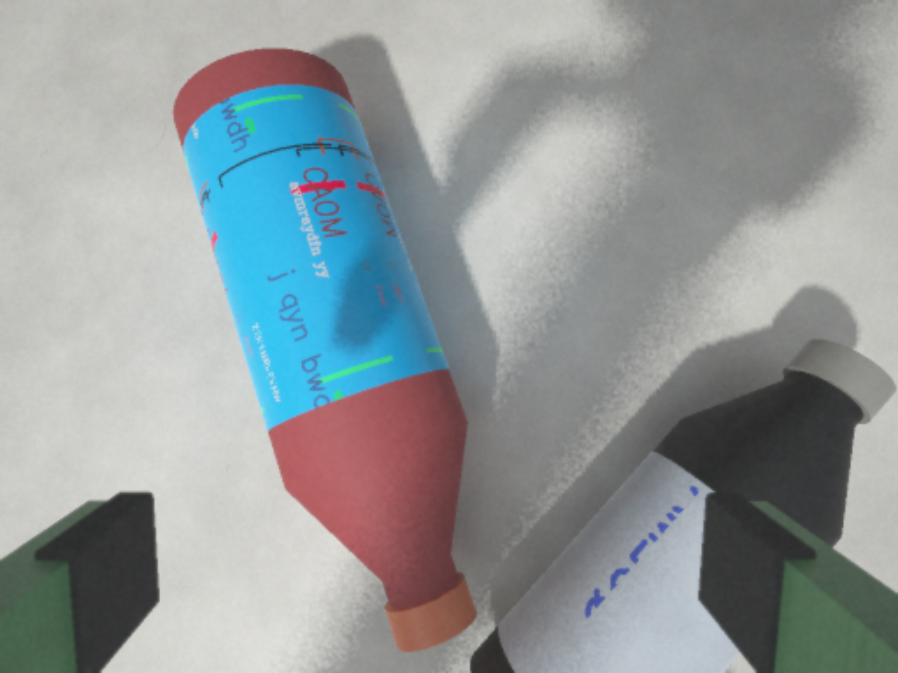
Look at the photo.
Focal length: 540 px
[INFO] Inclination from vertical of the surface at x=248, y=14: 90°
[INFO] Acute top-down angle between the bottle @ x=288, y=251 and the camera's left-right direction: 70°
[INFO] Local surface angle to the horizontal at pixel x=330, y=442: 8°
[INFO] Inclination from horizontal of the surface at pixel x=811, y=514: 15°
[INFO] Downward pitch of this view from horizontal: 81°
